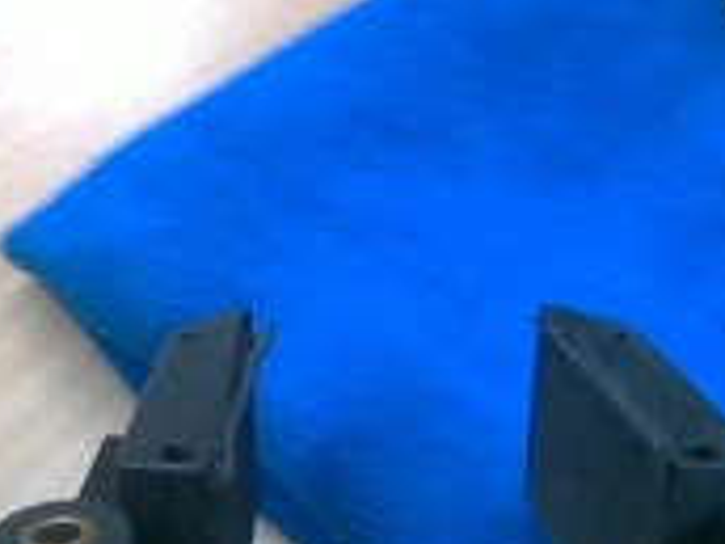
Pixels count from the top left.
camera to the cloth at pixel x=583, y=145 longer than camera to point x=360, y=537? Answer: Yes.
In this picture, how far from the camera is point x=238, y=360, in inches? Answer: 3.7
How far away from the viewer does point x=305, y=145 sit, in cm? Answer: 17.9
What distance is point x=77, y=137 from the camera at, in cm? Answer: 21.0
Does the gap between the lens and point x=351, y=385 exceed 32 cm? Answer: No.
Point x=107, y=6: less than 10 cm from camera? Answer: No.
